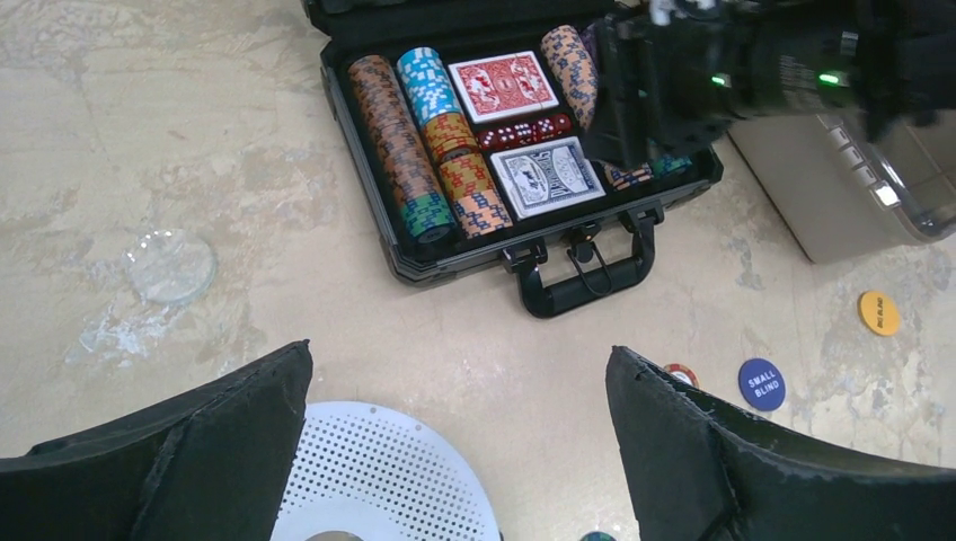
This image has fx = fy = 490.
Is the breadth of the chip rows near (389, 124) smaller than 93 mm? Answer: yes
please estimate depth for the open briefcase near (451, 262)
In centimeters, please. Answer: 35.7
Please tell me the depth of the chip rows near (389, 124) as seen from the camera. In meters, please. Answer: 0.391
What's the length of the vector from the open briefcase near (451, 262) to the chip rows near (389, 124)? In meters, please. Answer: 0.128
